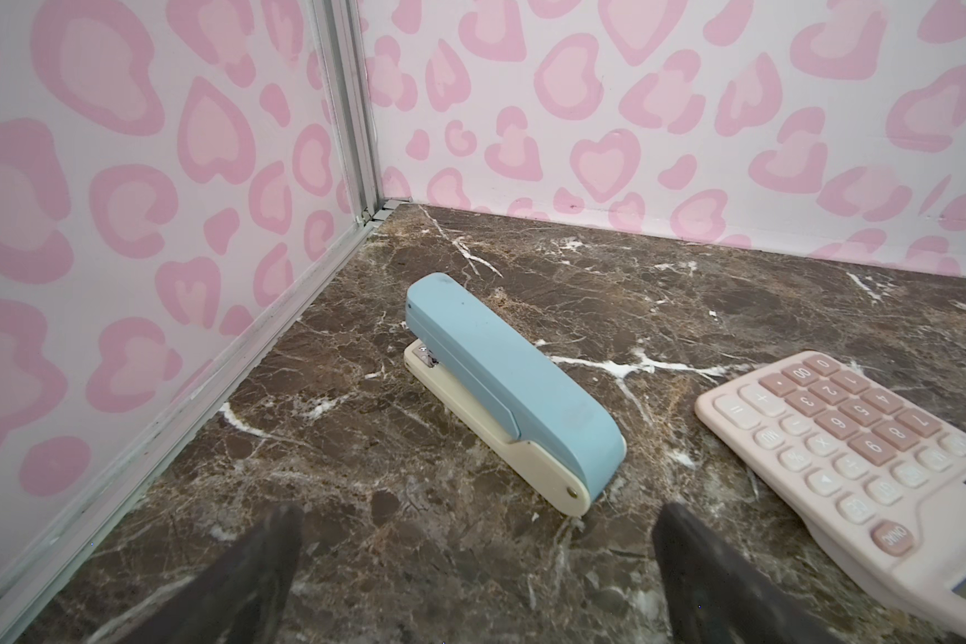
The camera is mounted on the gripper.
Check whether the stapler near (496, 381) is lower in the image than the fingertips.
No.
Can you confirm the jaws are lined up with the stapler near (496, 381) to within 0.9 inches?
No.
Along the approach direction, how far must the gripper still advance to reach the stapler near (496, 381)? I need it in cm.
Roughly 9.7 centimetres ahead of the tips.
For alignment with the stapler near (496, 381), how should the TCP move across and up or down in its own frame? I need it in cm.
You'd move 1.2 centimetres right and 3.1 centimetres down.
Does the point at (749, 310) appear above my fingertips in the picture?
Yes.
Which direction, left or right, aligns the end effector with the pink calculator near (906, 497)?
right
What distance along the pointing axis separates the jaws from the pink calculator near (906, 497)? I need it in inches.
2.3 inches along the approach axis.
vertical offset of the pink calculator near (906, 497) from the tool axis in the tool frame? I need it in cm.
Go 6.8 centimetres down.
